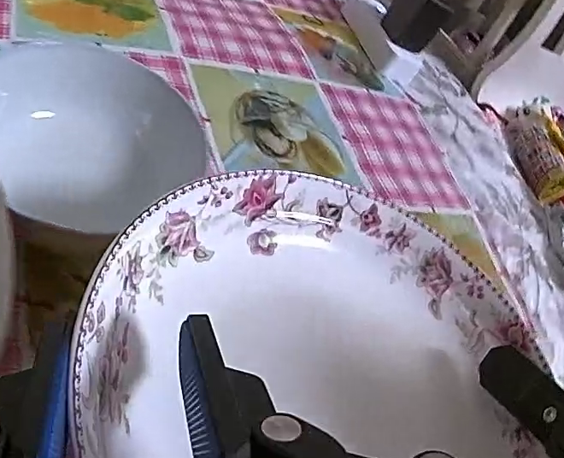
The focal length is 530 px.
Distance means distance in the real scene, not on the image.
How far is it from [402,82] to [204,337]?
472mm

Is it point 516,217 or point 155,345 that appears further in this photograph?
point 516,217

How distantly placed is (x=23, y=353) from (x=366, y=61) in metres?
0.437

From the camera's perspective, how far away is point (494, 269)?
411mm

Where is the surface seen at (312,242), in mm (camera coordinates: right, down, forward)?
(12, 5, 202)

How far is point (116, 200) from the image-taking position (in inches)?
9.44

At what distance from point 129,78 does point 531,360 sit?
224mm

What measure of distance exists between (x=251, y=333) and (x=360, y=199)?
6.7cm

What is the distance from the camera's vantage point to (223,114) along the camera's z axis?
0.343 meters

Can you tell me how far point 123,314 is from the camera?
0.436 ft

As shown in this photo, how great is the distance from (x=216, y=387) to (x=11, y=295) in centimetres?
8.5

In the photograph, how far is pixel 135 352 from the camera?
0.136 meters

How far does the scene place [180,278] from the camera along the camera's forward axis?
0.525 feet

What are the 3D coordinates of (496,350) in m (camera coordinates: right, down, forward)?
(0.085, 0.046, 0.188)

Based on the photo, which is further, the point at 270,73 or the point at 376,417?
the point at 270,73

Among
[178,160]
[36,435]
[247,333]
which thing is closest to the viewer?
[36,435]

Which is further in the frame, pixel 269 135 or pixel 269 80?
pixel 269 80

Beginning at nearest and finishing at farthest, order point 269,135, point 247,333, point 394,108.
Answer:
point 247,333, point 269,135, point 394,108

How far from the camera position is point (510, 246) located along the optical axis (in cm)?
44.7

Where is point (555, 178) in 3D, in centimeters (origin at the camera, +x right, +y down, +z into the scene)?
(32.7, -5.1, 55.3)

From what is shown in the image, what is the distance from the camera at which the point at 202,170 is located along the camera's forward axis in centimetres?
22.5

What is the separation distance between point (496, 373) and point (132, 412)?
13.3cm

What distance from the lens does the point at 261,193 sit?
0.608 ft
